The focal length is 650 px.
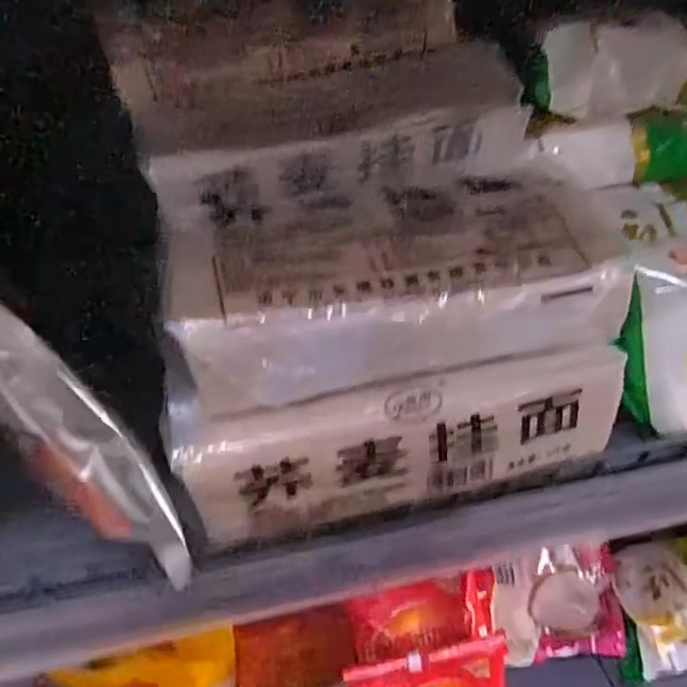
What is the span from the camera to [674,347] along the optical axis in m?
0.394

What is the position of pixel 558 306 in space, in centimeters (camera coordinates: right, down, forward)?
(11.1, -1.9, 33.4)

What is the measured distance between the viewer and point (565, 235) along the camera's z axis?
34.8 centimetres

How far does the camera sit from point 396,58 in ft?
1.457

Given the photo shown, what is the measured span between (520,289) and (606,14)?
0.804 feet

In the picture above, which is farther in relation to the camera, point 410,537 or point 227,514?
point 410,537

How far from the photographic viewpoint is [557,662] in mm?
728

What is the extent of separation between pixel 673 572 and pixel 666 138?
18.85 inches

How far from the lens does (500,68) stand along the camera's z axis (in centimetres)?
43.0

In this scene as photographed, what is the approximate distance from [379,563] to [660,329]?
23.2 centimetres

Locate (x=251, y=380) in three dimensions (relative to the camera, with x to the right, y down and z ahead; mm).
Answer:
(-45, 18, 312)

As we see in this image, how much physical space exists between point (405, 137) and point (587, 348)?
6.77 inches

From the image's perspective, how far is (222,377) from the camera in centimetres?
31.0

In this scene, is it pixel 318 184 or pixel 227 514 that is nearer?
pixel 227 514

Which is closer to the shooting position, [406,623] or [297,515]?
[297,515]

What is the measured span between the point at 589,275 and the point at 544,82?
18.3 cm

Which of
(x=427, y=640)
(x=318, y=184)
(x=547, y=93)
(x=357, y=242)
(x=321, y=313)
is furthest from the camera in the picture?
(x=427, y=640)

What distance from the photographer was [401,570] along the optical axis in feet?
1.425

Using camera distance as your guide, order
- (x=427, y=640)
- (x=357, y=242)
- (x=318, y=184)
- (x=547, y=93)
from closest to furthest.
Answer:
(x=357, y=242) < (x=318, y=184) < (x=547, y=93) < (x=427, y=640)

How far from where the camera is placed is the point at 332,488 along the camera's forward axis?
0.337m

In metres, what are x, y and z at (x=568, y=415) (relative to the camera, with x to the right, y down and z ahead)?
(0.123, 0.039, 0.354)

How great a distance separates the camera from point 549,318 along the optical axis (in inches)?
13.15
